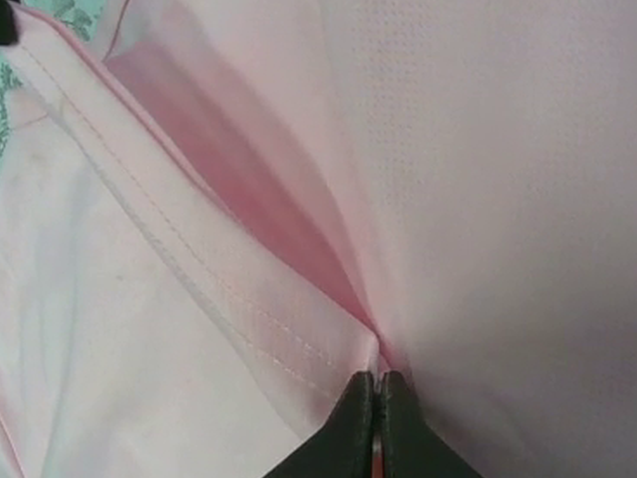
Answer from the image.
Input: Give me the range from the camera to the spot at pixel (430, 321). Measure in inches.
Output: Around 5.6in.
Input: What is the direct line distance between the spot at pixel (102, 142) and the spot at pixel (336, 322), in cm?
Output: Estimated: 8.0cm.
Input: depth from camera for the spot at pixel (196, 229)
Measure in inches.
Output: Close to 6.9in.
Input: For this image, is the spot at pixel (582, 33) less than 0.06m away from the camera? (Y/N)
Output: N.
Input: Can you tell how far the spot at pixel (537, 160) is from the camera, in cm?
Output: The spot at pixel (537, 160) sits about 12.6cm away.
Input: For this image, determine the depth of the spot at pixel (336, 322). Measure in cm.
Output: Roughly 15.8cm.
